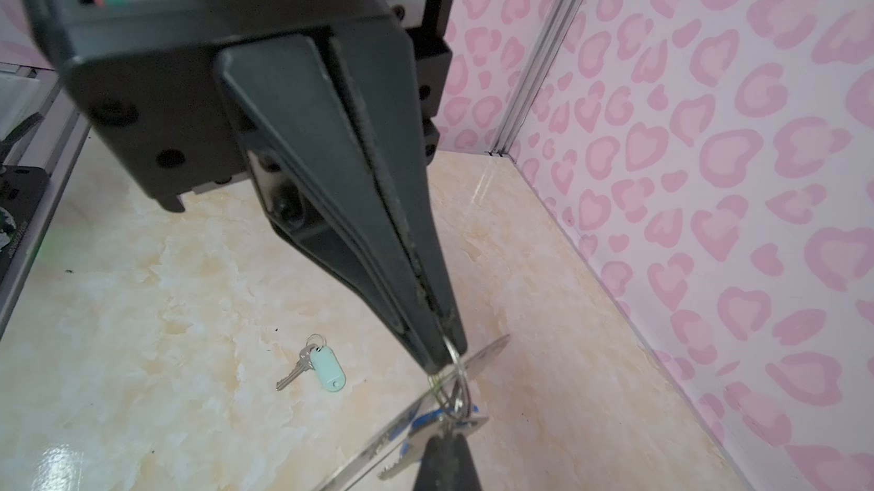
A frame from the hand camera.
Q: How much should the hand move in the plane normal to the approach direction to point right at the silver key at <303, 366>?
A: Left by 5.6 in / down by 6.3 in.
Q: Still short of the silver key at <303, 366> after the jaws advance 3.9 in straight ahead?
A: Yes.
